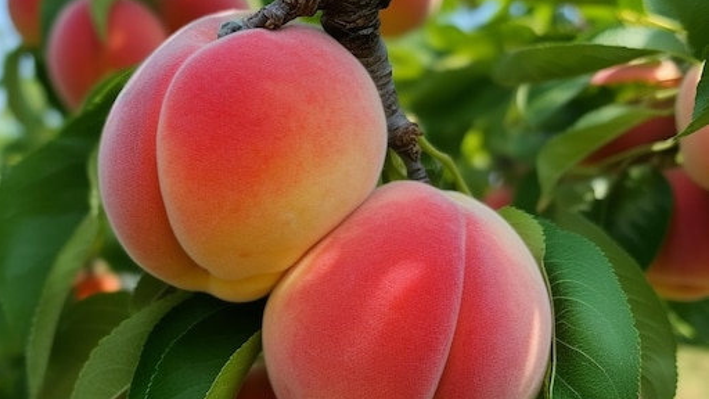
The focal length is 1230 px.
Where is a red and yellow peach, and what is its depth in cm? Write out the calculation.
Location: (237, 154)
Edges: (121, 243), (359, 63)
Apparent size = √((359 - 121)² + (243 - 63)²) = 298 px
Real size ≈ 7.8 cm
Depth = focal length · real size / apparent size = 1230 · 7.8 / 298 = 32.2 cm
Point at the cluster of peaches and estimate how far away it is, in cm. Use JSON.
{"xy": [335, 305], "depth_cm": 31.7}
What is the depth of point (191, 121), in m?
0.319
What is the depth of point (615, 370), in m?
0.314
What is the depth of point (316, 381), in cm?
31.8
